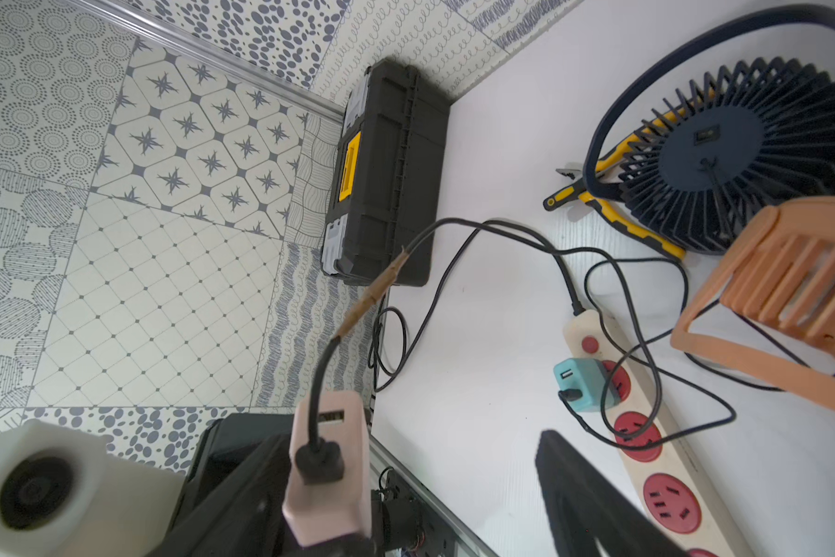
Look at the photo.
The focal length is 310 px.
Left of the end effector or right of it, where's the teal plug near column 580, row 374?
Right for the teal plug near column 580, row 374.
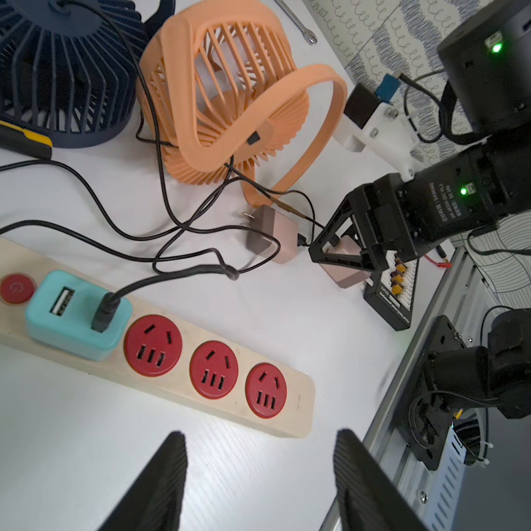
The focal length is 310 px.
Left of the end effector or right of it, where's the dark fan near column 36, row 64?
Left for the dark fan near column 36, row 64.
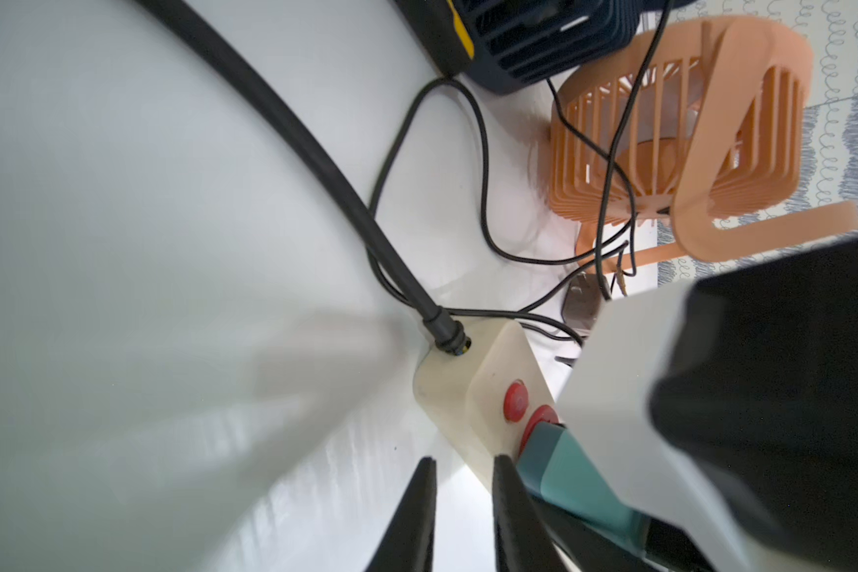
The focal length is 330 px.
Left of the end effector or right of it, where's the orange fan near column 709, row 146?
Right for the orange fan near column 709, row 146.
